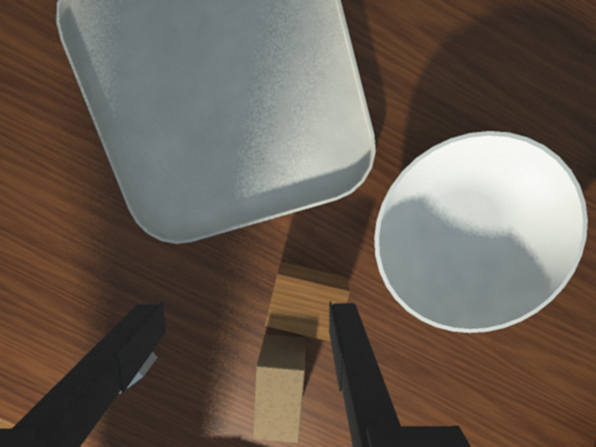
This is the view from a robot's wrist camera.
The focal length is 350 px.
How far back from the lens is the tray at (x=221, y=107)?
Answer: Maybe 262 mm.
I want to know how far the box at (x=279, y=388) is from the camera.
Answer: I'd say 261 mm.
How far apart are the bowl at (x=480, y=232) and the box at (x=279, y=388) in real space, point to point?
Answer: That's roughly 197 mm.
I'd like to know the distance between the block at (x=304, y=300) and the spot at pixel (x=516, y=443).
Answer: Estimated: 245 mm.
